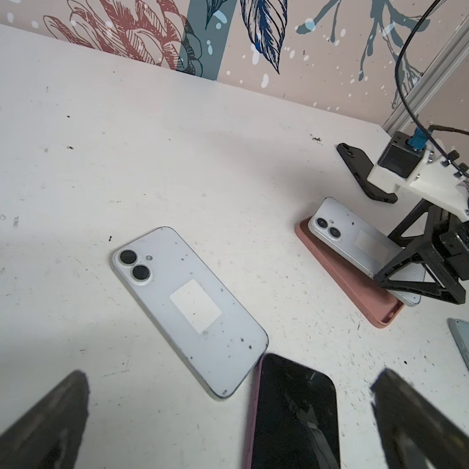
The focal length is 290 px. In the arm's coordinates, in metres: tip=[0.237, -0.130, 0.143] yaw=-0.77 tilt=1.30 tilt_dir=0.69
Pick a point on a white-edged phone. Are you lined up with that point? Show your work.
White-edged phone: at (207, 325)
Where the gripper would land, going straight down: (145, 465)
Error right in the image ≈ 0.032 m
Error up in the image ≈ 0.087 m
Image right, in the arm's axes = (cos(yaw), sin(yaw)) = (cos(-0.77), sin(-0.77)) = (0.718, -0.696)
Image up, in the arm's axes = (-sin(yaw), cos(yaw)) = (0.696, 0.718)
Move = error right × image right + error up × image up = 0.032 × (0.718, -0.696) + 0.087 × (0.696, 0.718) = (0.084, 0.040) m
New position = tip + move = (0.237, -0.130) + (0.084, 0.040) = (0.321, -0.090) m
Length of the move = √(0.084² + 0.040²) = 0.093 m
Lined up (within 0.02 m)? 0.093 ≥ 0.02, so no
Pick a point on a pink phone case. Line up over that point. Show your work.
Pink phone case: at (380, 306)
Where the gripper would land, going straight down: (145, 465)
Error right in the image ≈ 0.245 m
Error up in the image ≈ 0.148 m
Image right, in the arm's axes = (cos(yaw), sin(yaw)) = (cos(-0.77), sin(-0.77)) = (0.718, -0.696)
Image up, in the arm's axes = (-sin(yaw), cos(yaw)) = (0.696, 0.718)
Move = error right × image right + error up × image up = 0.245 × (0.718, -0.696) + 0.148 × (0.696, 0.718) = (0.279, -0.064) m
New position = tip + move = (0.237, -0.130) + (0.279, -0.064) = (0.516, -0.194) m
Length of the move = √(0.279² + (-0.064)²) = 0.286 m
Lined up before moving (within 0.02 m)? 0.286 ≥ 0.02, so no
